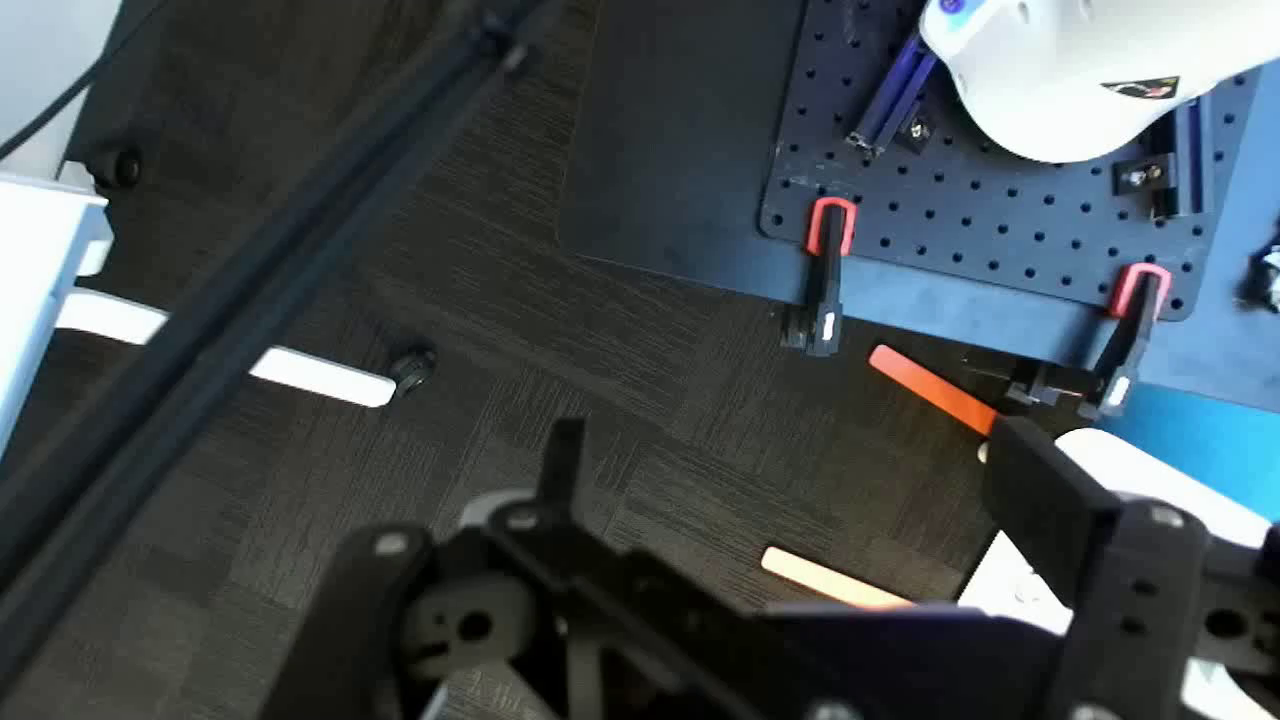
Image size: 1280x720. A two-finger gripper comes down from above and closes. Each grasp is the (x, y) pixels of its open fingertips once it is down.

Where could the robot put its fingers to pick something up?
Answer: [[797, 271], [850, 280]]

